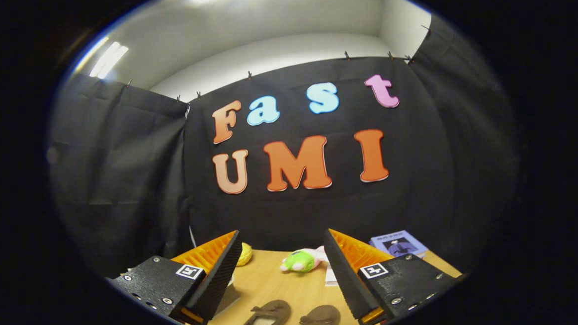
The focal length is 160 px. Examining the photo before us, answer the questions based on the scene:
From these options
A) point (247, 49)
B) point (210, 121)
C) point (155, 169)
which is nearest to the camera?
point (155, 169)

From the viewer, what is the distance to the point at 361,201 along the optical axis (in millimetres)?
780

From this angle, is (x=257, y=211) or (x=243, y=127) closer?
(x=257, y=211)

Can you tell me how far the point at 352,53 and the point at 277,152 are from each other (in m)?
1.325

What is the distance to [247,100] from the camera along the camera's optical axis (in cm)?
115.7

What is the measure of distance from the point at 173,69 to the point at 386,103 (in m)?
2.980

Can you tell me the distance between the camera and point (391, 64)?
814mm

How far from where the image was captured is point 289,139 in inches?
38.29

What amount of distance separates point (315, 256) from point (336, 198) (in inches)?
15.97

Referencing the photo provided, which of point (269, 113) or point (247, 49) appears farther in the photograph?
point (247, 49)

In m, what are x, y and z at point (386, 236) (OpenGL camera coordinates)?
(0.407, -0.347, -0.518)

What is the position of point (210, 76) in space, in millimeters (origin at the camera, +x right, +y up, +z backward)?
(-947, 1212, -1569)

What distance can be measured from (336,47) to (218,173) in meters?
1.729

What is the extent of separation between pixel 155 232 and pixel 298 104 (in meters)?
1.429

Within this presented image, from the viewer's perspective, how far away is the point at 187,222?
1.036m

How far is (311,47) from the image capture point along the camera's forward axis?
4.165 ft

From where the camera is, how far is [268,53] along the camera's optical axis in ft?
4.617

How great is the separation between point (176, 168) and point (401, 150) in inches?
62.57

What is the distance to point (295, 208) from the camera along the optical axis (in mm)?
887

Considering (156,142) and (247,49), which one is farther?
(247,49)

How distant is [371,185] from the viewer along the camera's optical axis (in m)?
0.777

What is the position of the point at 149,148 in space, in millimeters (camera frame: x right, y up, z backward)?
(-1086, 132, -926)

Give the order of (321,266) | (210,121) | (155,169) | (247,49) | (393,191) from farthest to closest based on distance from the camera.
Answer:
(247,49)
(210,121)
(155,169)
(393,191)
(321,266)
